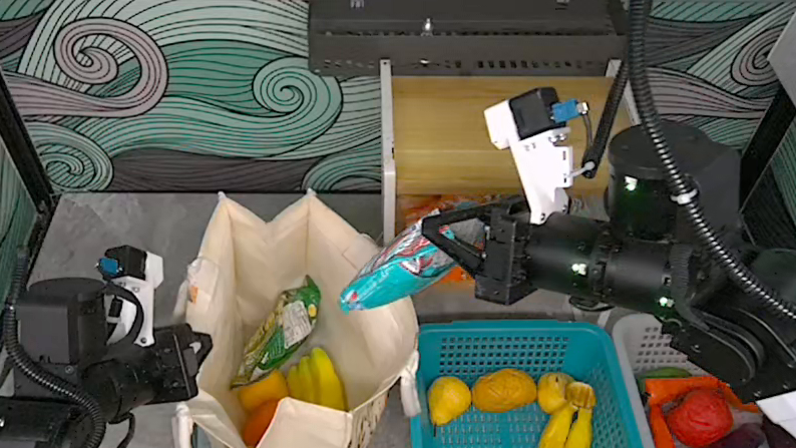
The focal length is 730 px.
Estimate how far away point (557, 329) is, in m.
0.94
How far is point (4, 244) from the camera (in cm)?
116.1
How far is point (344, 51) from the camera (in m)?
0.90
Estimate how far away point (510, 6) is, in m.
0.97
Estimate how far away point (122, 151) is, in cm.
120.1
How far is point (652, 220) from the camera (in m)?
0.43
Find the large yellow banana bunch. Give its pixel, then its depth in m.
(316, 378), 0.925 m
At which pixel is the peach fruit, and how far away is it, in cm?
(273, 387), 93.2 cm
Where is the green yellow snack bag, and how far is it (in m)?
(289, 323), 0.944 m
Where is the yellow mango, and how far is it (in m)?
(502, 390), 0.939 m
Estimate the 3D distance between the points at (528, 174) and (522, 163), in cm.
0.9
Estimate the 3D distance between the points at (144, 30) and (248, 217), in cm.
40.3
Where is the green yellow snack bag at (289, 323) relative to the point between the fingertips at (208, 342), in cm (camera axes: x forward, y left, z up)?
18.8, -6.7, 0.2
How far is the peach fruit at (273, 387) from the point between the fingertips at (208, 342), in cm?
19.9
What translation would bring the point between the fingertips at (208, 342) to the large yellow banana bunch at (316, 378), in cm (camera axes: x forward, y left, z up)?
16.9, -10.3, -6.6
